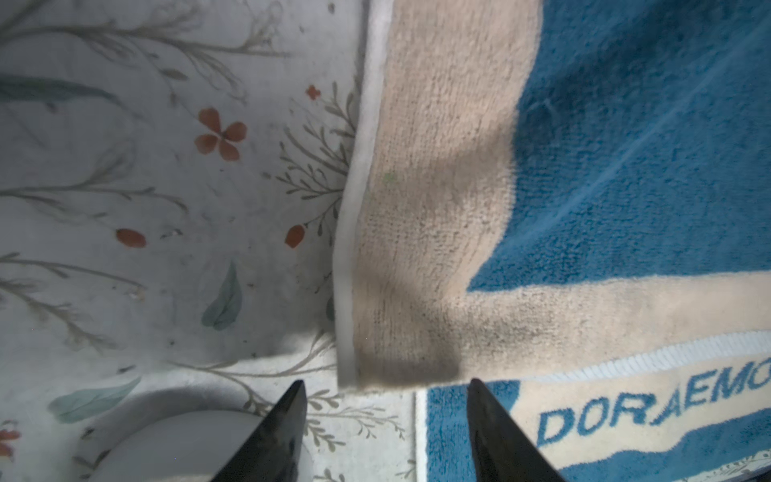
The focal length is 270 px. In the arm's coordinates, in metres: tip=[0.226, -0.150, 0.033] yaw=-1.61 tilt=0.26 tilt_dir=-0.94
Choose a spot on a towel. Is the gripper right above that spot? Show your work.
Towel: at (617, 268)
Spot straight below the gripper: (372, 352)
Gap right in the image ≈ 0.095 m
Gap up in the image ≈ 0.035 m
Image right, in the arm's axes = (cos(yaw), sin(yaw)) = (cos(-1.61), sin(-1.61)) = (-0.039, -0.999)
Image up, in the arm's axes = (-sin(yaw), cos(yaw)) = (0.999, -0.039)
Move = gap right × image right + gap up × image up = 0.095 × (-0.039, -0.999) + 0.035 × (0.999, -0.039) = (0.031, -0.096) m
Target = tip + move = (0.226, -0.150) + (0.031, -0.096) = (0.257, -0.246) m
Distance to move = √(0.031² + (-0.096)²) = 0.101 m
Lined up (within 0.02 m)? 0.101 ≥ 0.02, so no
